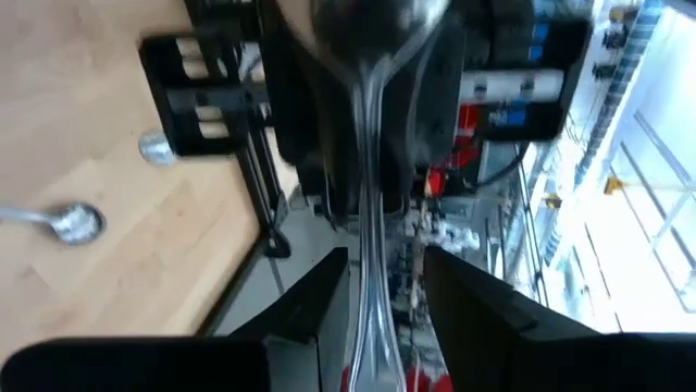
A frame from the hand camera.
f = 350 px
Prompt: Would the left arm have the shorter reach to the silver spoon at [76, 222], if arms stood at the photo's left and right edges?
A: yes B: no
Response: A: yes

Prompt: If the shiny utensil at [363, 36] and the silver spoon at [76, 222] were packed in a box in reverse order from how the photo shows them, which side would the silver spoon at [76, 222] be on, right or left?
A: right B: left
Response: A: right

